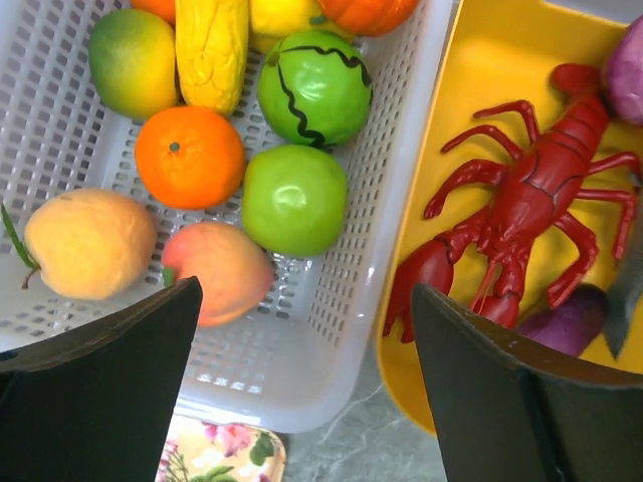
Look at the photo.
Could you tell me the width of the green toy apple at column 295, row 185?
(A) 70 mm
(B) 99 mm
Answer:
(A)
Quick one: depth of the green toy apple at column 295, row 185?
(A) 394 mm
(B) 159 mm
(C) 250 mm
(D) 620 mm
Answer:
(C)
